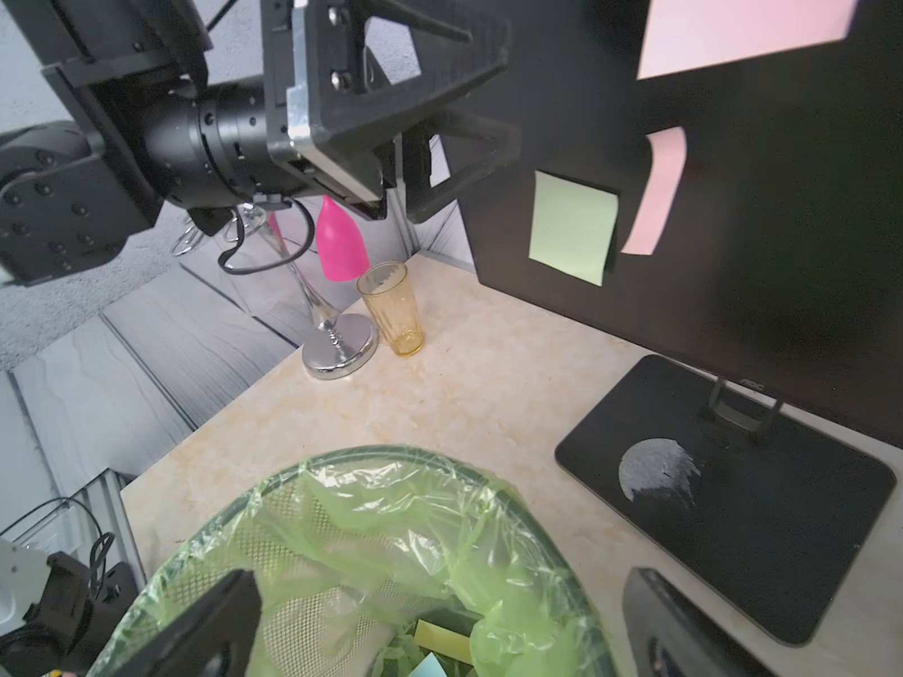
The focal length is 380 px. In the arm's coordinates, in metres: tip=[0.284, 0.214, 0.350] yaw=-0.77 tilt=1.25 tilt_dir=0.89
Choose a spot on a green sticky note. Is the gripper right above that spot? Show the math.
Green sticky note: pixel (571, 225)
Going straight down, the gripper lands at: (509, 659)
Gap right in the image ≈ 0.086 m
Gap up in the image ≈ 0.256 m
Image right, in the arm's axes = (cos(yaw), sin(yaw)) = (cos(-0.77), sin(-0.77)) = (0.718, -0.696)
Image up, in the arm's axes = (-sin(yaw), cos(yaw)) = (0.696, 0.718)
Move = gap right * image right + gap up * image up = 0.086 * (0.718, -0.696) + 0.256 * (0.696, 0.718) = (0.240, 0.124) m
Goal = tip + move = (0.284, 0.214) + (0.240, 0.124) = (0.524, 0.338) m
Distance to move = sqrt(0.240^2 + 0.124^2) = 0.270 m
Lined up (within 0.02 m)? 0.270 >= 0.02, so no
